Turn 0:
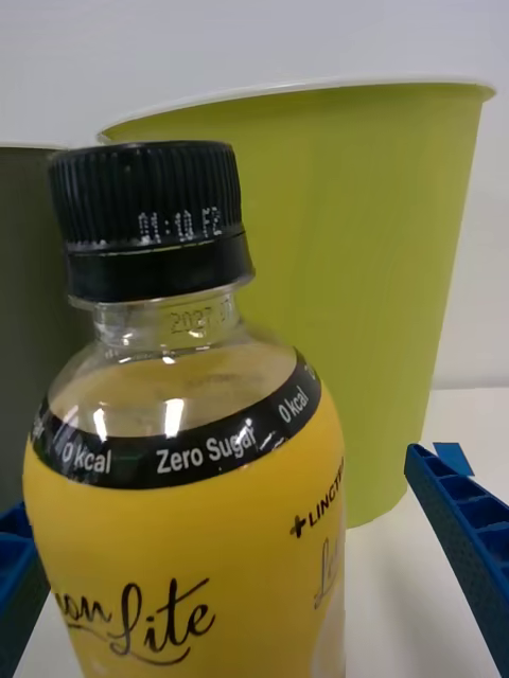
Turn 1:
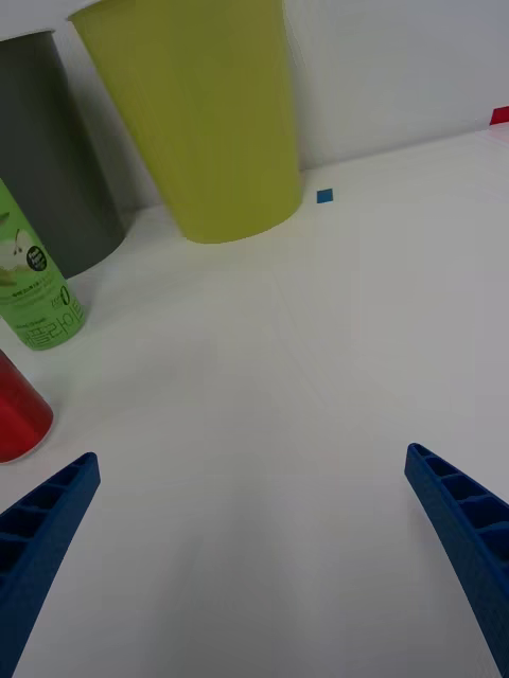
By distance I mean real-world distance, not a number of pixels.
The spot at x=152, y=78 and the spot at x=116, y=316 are 21.3 cm apart.
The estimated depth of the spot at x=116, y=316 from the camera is 40.4 cm.
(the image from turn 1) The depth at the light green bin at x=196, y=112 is 37.3 cm.
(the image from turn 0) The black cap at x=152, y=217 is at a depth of 5.7 cm.
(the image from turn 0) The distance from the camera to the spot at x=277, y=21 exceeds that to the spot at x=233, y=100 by 15.5 cm.
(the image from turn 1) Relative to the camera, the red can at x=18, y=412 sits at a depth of 27.4 cm.
